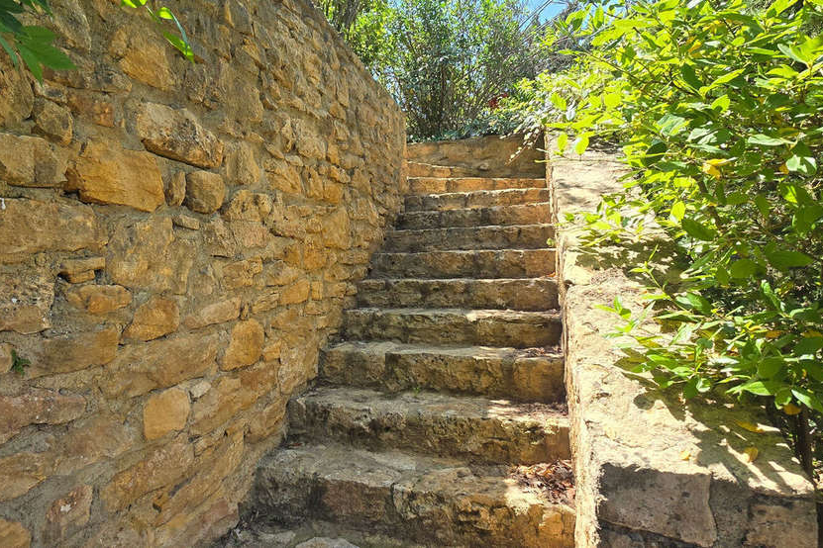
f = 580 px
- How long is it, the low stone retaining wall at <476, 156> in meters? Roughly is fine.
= 1.2
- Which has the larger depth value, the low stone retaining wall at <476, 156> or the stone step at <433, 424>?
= low stone retaining wall
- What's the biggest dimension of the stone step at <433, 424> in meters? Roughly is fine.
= 1.0
